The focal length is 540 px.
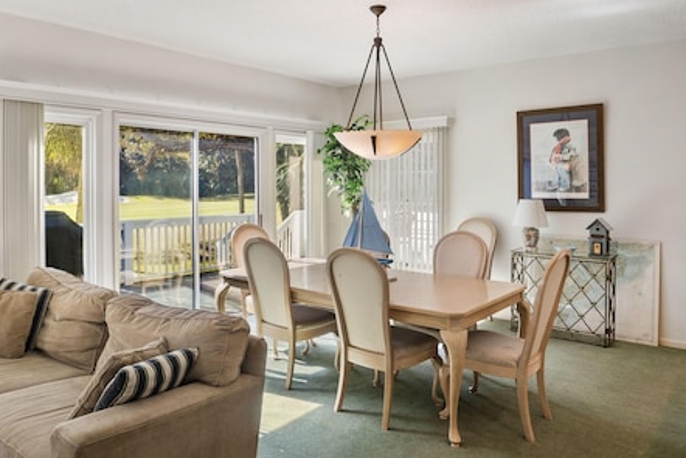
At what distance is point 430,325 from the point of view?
9.53ft

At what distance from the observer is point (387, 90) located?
20.0 feet

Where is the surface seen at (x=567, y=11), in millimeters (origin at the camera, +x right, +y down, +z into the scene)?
(1531, -1498, 3759)

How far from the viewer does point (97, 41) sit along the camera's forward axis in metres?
4.03

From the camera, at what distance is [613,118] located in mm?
4846

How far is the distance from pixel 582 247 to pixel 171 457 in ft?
13.8

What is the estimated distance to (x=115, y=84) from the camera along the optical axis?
13.7ft

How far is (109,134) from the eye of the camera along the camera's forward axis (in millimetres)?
4139

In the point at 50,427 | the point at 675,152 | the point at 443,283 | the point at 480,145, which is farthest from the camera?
the point at 480,145

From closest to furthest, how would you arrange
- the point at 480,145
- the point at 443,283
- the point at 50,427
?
the point at 50,427 < the point at 443,283 < the point at 480,145

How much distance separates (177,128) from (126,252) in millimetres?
1180

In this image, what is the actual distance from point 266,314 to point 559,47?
339 centimetres

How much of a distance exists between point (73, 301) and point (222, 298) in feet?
4.63

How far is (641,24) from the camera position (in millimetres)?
4091

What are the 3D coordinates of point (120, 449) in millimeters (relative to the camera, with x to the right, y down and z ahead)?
(-723, 711, 1743)

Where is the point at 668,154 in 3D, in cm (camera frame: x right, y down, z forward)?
(265, -62, 464)

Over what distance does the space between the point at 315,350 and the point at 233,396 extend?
231 cm

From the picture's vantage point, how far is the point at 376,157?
3648mm

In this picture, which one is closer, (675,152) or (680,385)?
(680,385)

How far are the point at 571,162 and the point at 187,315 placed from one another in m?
3.97

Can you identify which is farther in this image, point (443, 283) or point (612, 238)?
point (612, 238)

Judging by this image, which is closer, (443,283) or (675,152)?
(443,283)

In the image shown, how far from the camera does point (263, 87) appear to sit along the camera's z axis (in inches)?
215
